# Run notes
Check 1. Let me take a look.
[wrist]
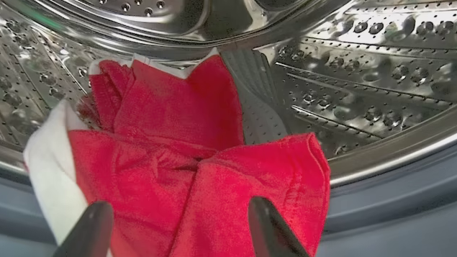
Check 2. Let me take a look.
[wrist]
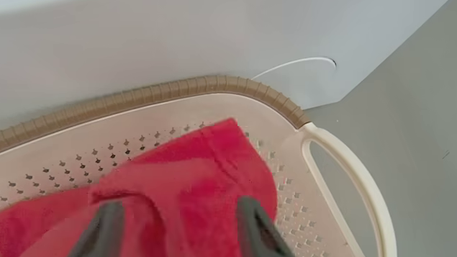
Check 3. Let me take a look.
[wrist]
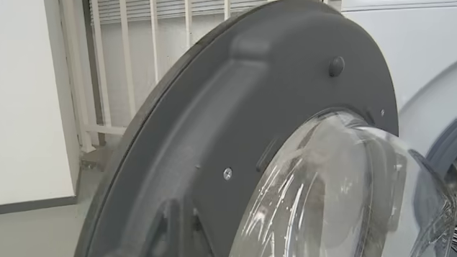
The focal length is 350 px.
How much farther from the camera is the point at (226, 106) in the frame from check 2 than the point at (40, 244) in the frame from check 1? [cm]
11.7
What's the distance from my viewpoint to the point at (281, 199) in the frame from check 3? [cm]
22.5
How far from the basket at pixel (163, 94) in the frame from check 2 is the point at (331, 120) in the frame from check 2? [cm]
23.9
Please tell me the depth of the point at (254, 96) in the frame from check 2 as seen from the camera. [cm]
25.2
